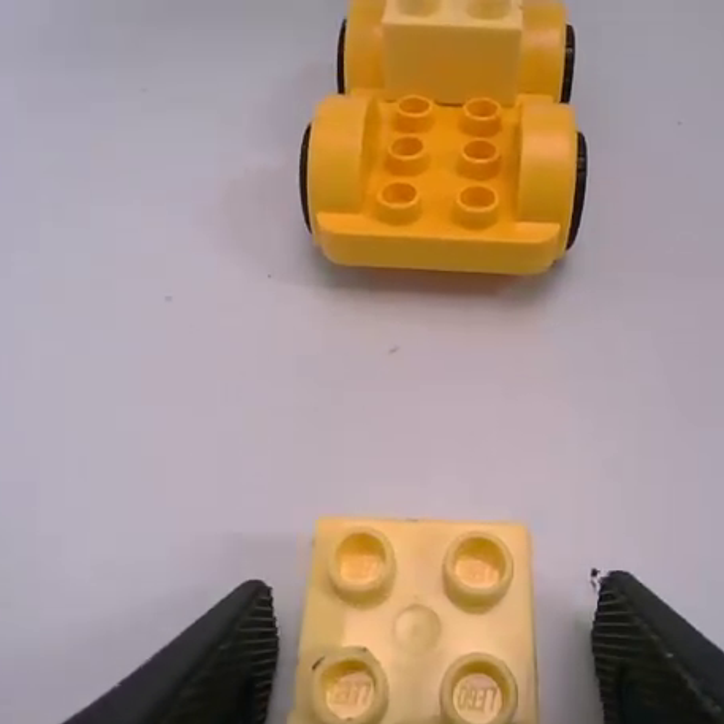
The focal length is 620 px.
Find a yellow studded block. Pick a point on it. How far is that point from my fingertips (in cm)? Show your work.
Where the fingertips would meet: pixel (436, 610), depth ≈ 9.5 cm
Yellow studded block: pixel (417, 648), depth ≈ 8.2 cm
Forward = object depth - fingertip depth = 8.2 - 9.5 = -1.3 cm
Right of the fingertips ≈ -0.3 cm
Down from the fingertips ≈ 0.1 cm
Distance = sqrt(forward^2 + right^2 + down^2) = sqrt((-1.3)^2 + (-0.3)^2 + 0.1^2) = 1.3 cm
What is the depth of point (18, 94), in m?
0.191
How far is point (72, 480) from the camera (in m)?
0.118
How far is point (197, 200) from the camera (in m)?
0.163
